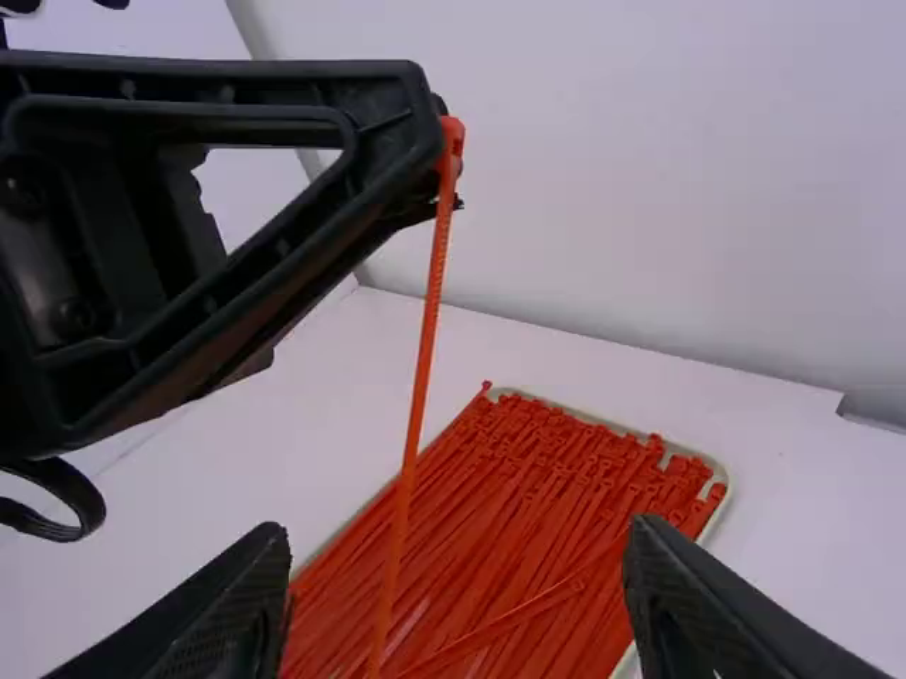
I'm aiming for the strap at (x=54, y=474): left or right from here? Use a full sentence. The strap at (x=54, y=474) is positioned to the gripper's left.
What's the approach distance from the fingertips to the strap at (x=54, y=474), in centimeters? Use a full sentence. For the fingertips to be even with the strap at (x=54, y=474), the arm must advance 2.3 cm.
